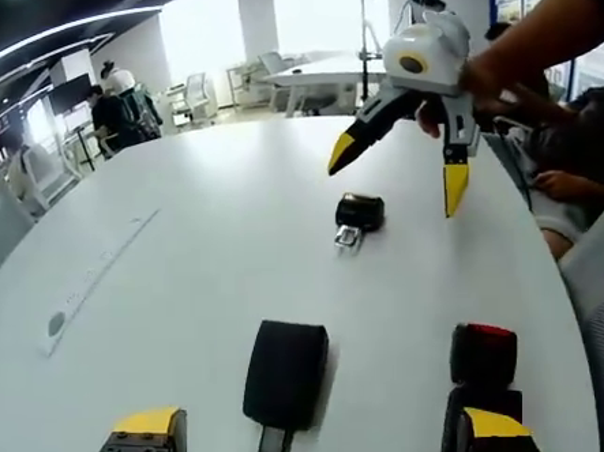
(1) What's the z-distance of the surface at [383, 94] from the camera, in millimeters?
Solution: 282 millimeters
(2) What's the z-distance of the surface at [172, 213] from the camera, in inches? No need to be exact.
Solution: 17 inches
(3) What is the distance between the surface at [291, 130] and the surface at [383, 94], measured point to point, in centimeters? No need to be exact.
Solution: 41 centimeters
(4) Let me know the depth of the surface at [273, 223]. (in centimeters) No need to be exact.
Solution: 35 centimeters
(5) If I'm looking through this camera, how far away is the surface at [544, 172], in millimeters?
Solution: 661 millimeters
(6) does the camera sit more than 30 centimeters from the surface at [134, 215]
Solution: yes
